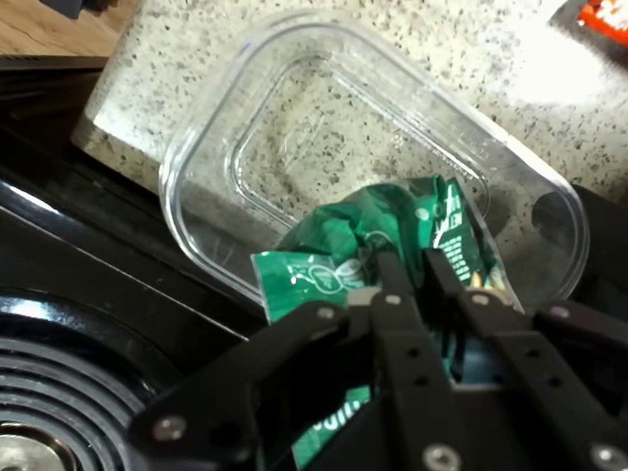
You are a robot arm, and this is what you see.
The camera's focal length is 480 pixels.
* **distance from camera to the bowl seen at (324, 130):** 11 inches
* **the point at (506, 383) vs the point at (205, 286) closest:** the point at (506, 383)
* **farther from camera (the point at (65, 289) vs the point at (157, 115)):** the point at (157, 115)
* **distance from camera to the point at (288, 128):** 11 inches
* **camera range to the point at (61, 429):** 11 inches
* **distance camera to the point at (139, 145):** 11 inches
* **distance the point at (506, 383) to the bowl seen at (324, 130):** 8 inches
